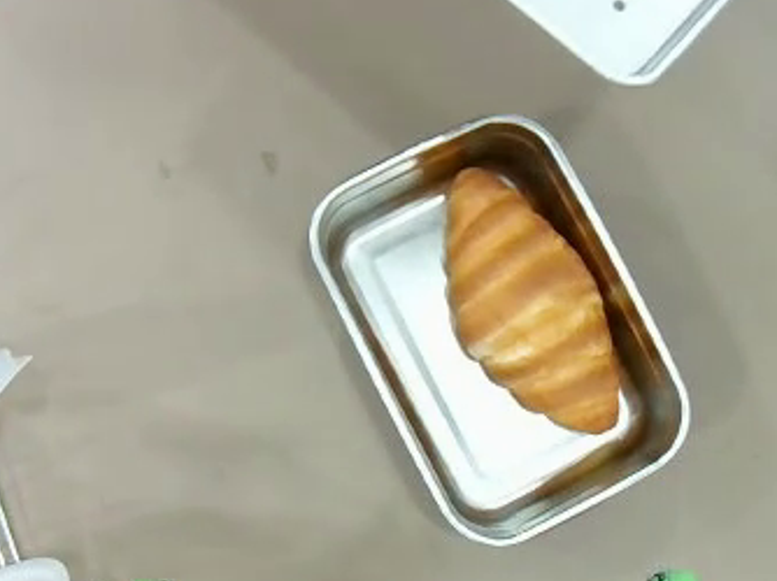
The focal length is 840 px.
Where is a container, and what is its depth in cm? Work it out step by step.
Pixel: (508, 472)
Opposite edges: (409, 151), (592, 504)
Apparent span = √((592 − 409)² + (504 − 151)²) = 398 px
Physical span ≈ 18.8 cm
Distance = focal length × physical span / apparent span = 840 × 18.8 / 398 = 39.7 cm
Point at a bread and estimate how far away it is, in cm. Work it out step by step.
Pixel: (522, 291)
Opposite edges: (448, 225), (618, 403)
Apparent span = √((618 − 448)² + (403 − 225)²) = 246 px
Physical span ≈ 12.2 cm
Distance = focal length × physical span / apparent span = 840 × 12.2 / 246 = 41.7 cm
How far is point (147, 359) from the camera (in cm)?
43.4
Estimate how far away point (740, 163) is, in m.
0.442
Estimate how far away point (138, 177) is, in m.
0.442
